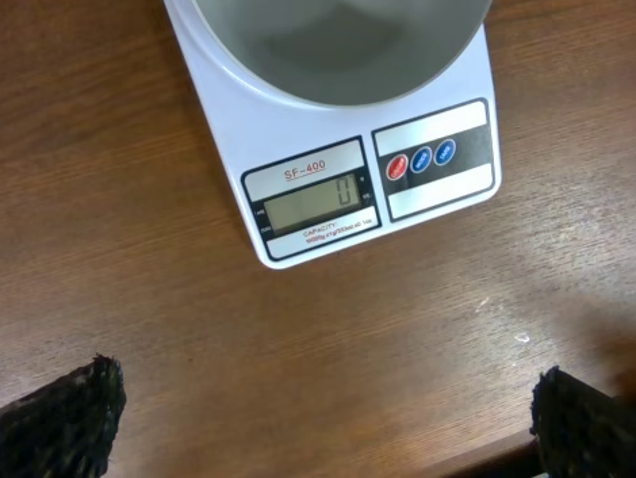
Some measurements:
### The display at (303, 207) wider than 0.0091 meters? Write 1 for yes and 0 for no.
1

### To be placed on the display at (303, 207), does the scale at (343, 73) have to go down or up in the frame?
Down

